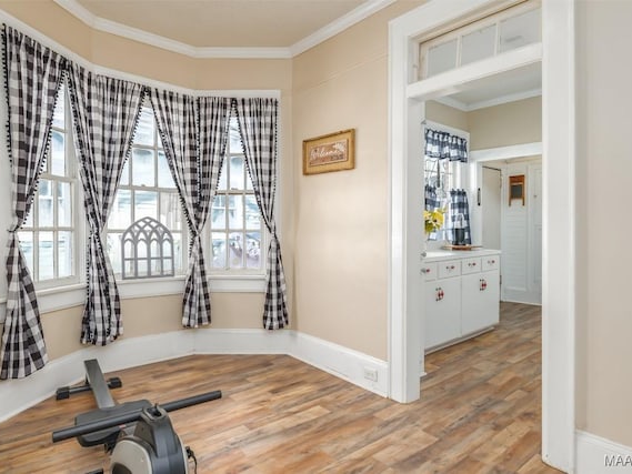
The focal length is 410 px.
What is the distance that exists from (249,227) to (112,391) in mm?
1846

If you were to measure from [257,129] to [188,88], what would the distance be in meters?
0.77

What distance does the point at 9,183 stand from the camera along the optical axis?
2.74 meters

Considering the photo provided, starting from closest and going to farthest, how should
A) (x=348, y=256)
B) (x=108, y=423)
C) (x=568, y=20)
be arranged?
(x=108, y=423)
(x=568, y=20)
(x=348, y=256)

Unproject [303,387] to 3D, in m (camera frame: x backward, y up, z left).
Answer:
(-3.19, -1.18, 0.09)

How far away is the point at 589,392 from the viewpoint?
2.06 metres

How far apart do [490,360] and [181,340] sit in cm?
294

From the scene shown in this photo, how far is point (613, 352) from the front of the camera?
198 cm

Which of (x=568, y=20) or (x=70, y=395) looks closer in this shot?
(x=568, y=20)

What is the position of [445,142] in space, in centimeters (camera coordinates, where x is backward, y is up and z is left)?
(-539, 125, -172)

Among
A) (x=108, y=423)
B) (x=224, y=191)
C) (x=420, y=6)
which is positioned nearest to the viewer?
(x=108, y=423)

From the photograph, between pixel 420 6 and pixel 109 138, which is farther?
pixel 109 138

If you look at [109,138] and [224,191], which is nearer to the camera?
[109,138]

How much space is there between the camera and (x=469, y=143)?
5932mm

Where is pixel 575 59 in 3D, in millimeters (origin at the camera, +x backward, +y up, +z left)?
(-2056, 897, -1313)

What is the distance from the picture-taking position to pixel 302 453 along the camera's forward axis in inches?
89.6

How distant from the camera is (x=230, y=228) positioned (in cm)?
413

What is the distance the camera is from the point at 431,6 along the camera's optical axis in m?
2.72

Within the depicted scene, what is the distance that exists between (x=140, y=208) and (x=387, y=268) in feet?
7.66

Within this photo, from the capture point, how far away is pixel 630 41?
6.26ft

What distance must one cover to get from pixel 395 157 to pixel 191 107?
211cm

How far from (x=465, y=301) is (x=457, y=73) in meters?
2.56

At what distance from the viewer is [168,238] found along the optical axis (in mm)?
3914
